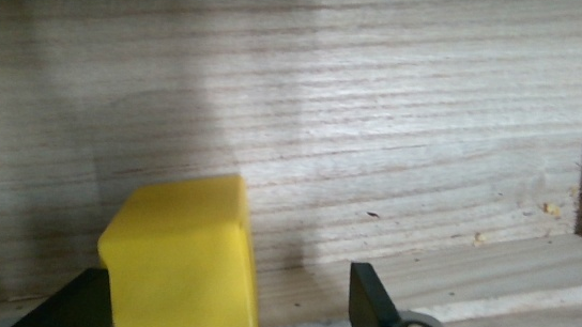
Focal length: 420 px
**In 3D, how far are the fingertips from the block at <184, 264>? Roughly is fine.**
3 cm

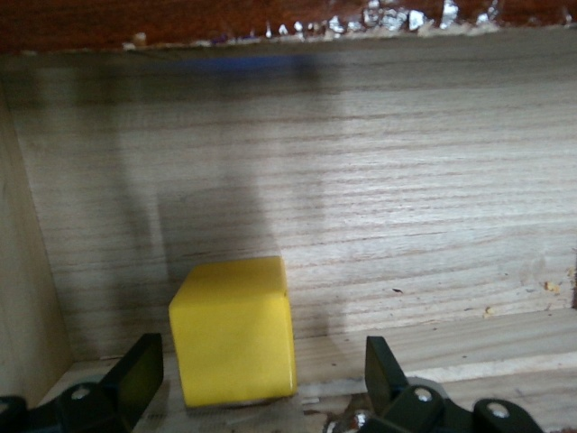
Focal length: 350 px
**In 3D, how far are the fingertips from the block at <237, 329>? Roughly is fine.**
3 cm

